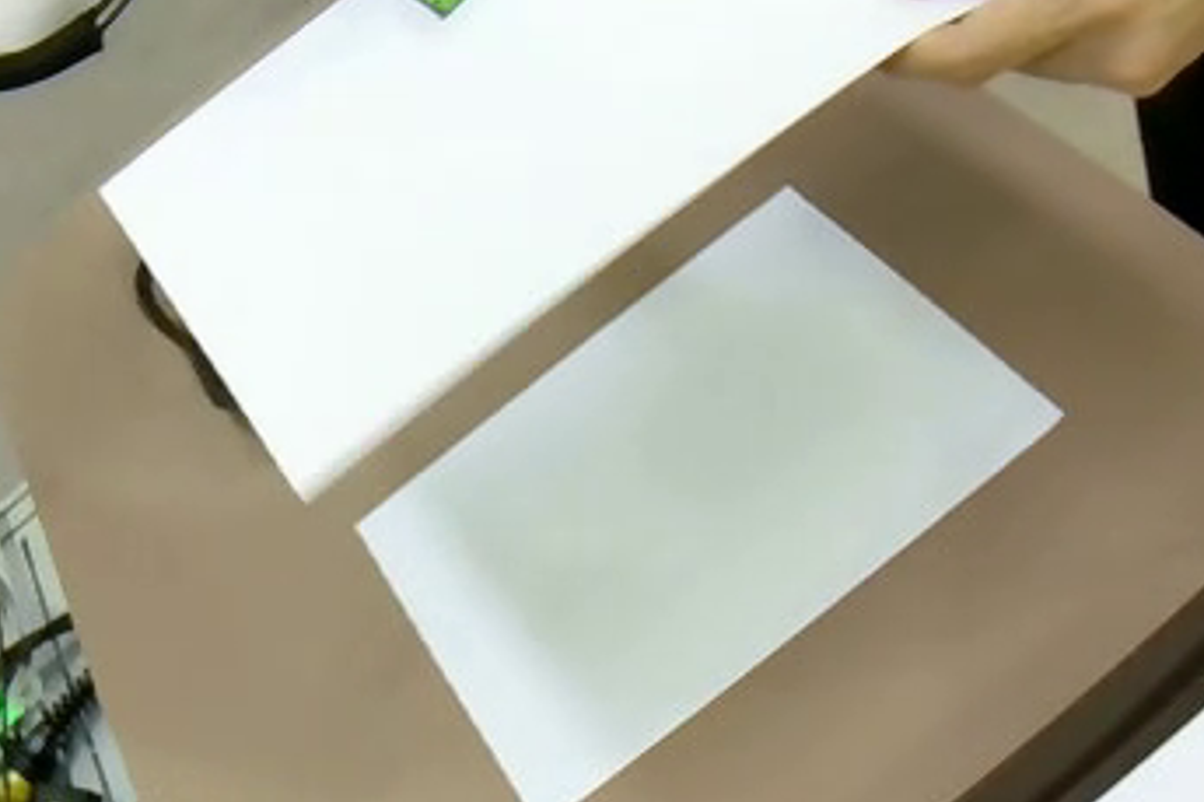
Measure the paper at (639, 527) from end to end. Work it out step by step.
True size ≈ 29.2 cm
Endpoints: (450, 678), (925, 302)
Size in pixels = √((925 - 450)² + (678 - 302)²) = 606 px
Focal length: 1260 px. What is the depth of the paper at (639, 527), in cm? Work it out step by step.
Depth = focal length · true size / size in pixels = 1260 · 29.2 / 606 = 60.7 cm
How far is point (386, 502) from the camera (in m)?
0.666
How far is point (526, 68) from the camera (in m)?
0.426
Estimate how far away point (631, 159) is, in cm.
39.3
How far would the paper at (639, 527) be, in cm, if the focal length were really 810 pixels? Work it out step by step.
Depth = focal length · true size / size in pixels = 810 · 29.2 / 606 = 39.0 cm
